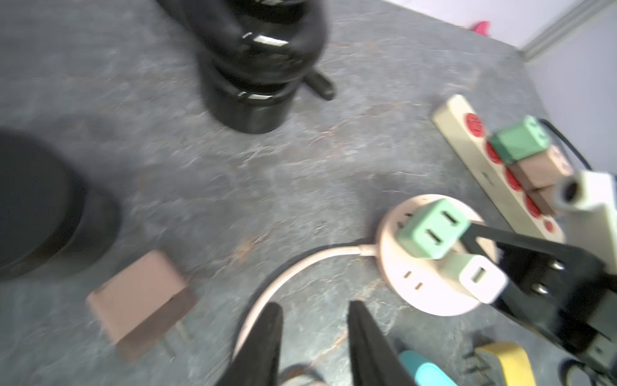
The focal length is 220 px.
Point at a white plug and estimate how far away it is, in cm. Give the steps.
Position in the image: (470, 272)
Opposite edges: (464, 293), (482, 255)
Size in pixels = √((482 − 464)² + (293 − 255)²) = 42 px
Real size ≈ 2.9 cm
Depth = focal length × real size ÷ size in pixels = 220 × 2.9 ÷ 42 = 15.2 cm
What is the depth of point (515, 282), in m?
0.18
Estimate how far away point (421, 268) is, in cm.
19.0
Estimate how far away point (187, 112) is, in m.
0.20
